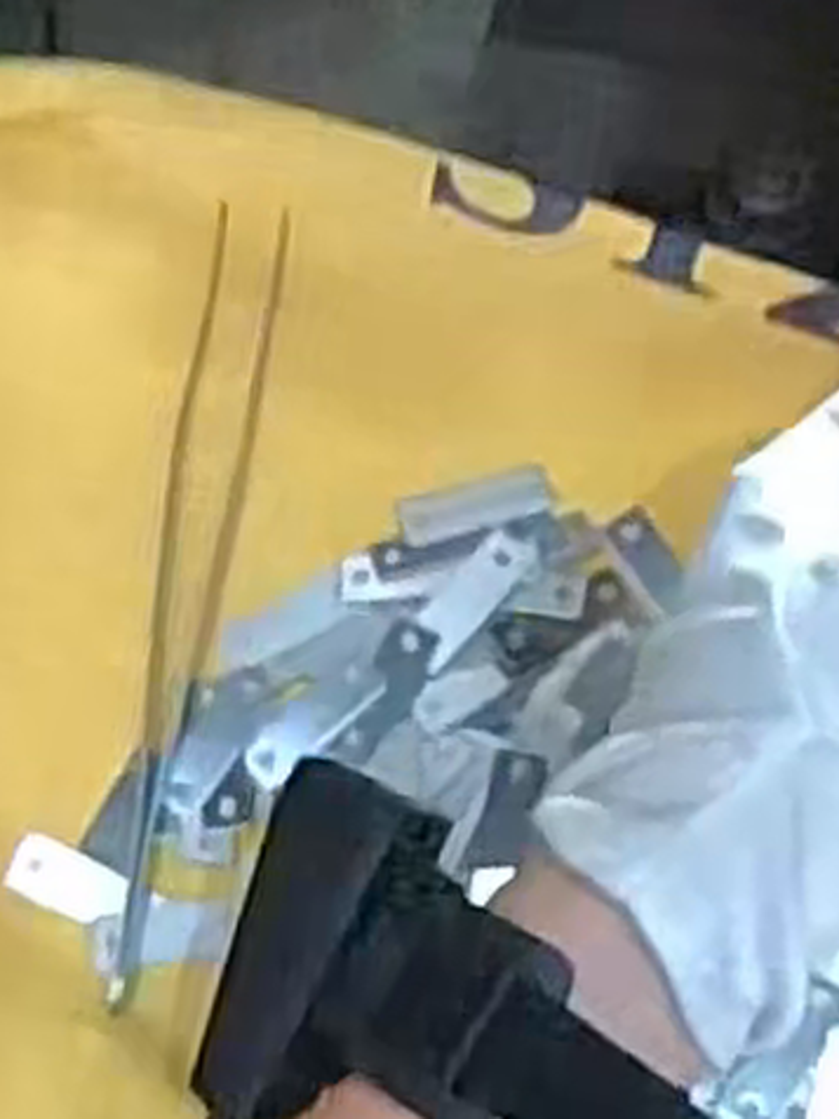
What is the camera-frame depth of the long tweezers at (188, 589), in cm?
42.5
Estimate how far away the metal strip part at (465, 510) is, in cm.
43.9
